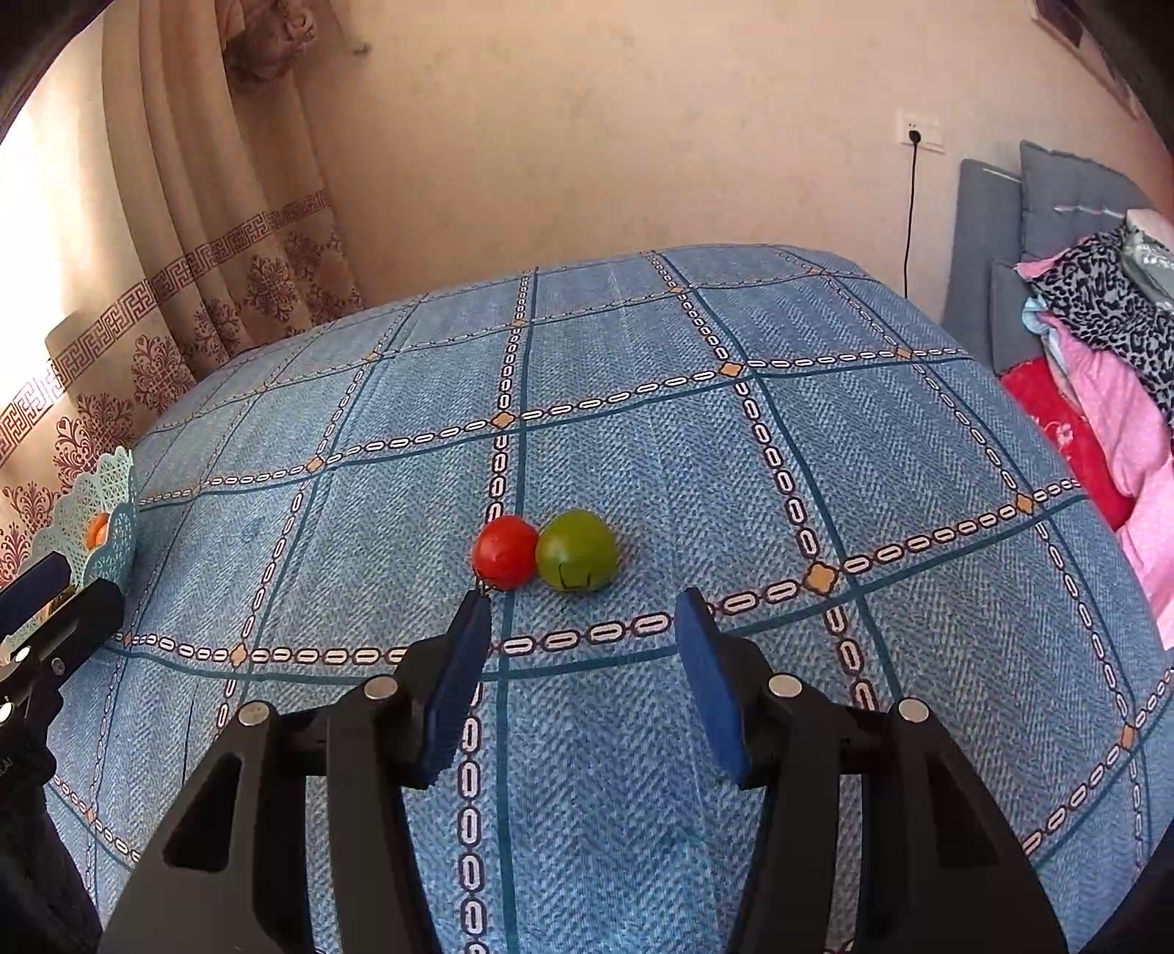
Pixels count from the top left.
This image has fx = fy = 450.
Relative to the green tomato near [577, 555], how far left/right, up/down and forward/back is the red tomato near [507, 541], using the camera's directions? (Unit: meters)
0.025 m to the left, 0.003 m up, 0.012 m forward.
Is the measured width of the green tomato near [577, 555] above 0.04 m?
No.
